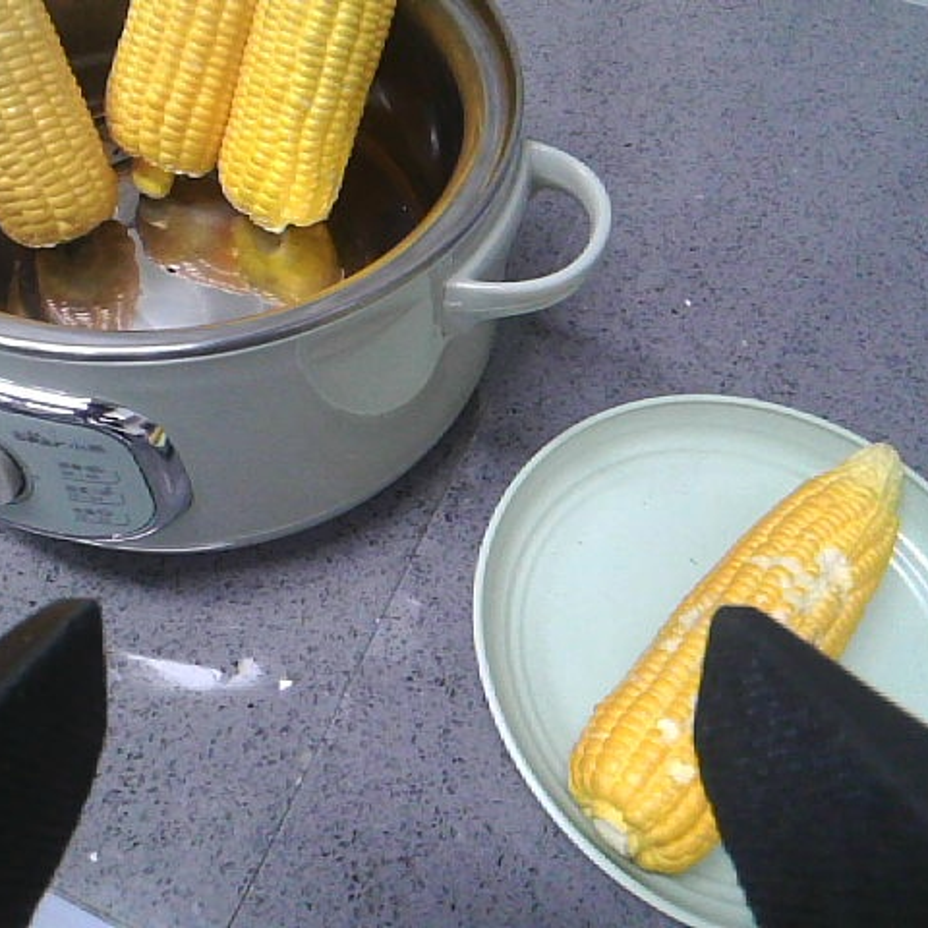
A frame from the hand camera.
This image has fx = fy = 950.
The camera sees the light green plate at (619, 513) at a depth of 37.7 cm.
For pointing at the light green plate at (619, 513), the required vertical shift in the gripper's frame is down.
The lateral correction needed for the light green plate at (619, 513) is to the right.
